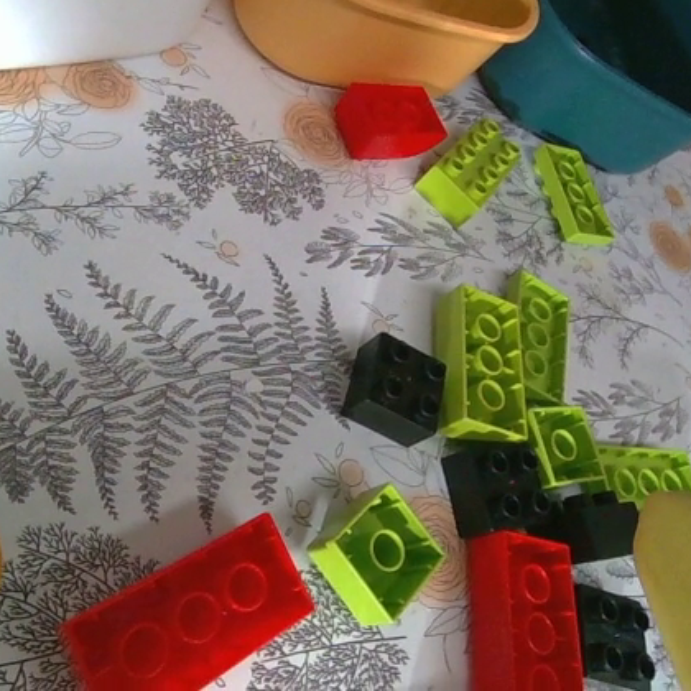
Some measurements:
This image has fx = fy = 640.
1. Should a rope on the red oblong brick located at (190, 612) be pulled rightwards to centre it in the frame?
yes
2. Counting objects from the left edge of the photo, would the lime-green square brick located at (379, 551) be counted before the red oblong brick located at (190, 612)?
no
